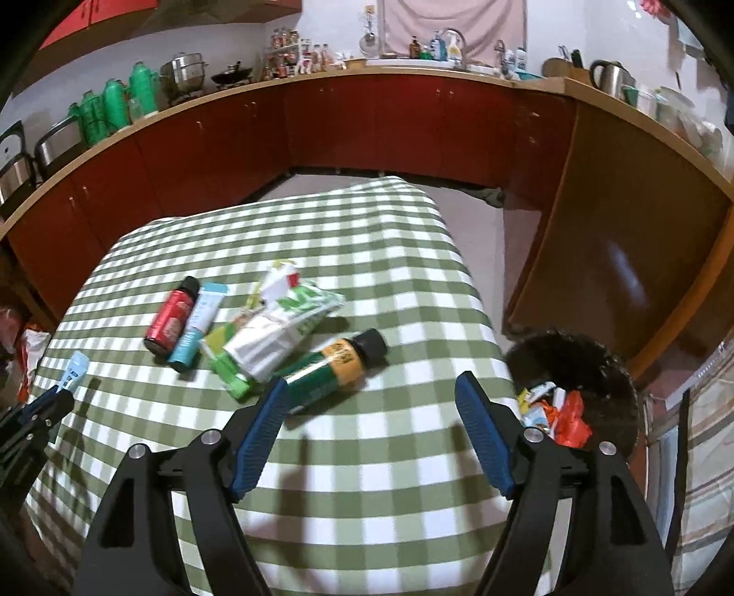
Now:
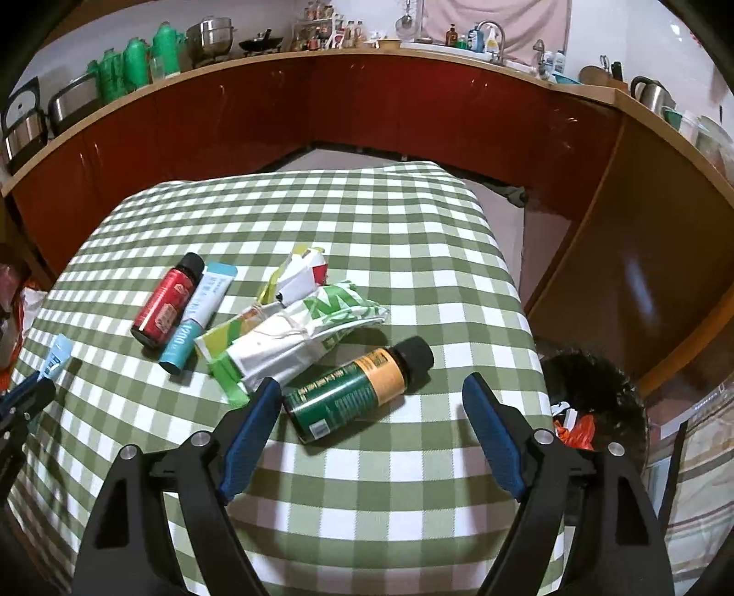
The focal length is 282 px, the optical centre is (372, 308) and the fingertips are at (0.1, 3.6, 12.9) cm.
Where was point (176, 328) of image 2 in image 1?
[182, 336]
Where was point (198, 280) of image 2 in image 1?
[196, 298]
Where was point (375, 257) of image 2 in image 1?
[342, 265]
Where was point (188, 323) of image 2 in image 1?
[191, 331]
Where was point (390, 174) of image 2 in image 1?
[355, 193]
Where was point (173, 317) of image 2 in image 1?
[178, 328]
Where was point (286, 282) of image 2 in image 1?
[267, 289]
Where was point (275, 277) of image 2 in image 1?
[258, 288]
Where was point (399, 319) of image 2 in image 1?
[361, 311]
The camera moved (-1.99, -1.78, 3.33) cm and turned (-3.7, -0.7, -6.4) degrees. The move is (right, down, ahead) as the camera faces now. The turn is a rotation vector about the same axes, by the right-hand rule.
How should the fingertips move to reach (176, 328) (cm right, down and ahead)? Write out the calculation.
Match in image 1: (182, 336)
Lens distortion: too large to triangulate
Estimated depth ~ 13.5 cm
Right of the camera ~ -11.4 cm
Down from the camera ~ 1.2 cm
Offset = (right, down, depth) - fingertips = (-11.4, 1.2, 13.5) - (0.1, 3.6, 12.9) = (-11.5, -2.4, 0.6) cm
Between the fingers? no
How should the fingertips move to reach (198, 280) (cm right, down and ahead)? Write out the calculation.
Match in image 1: (196, 298)
Lens distortion: too large to triangulate
Estimated depth ~ 16.5 cm
Right of the camera ~ -11.8 cm
Down from the camera ~ -1.9 cm
Offset = (right, down, depth) - fingertips = (-11.8, -1.9, 16.5) - (0.1, 3.6, 12.9) = (-11.9, -5.5, 3.6) cm
Between the fingers? no
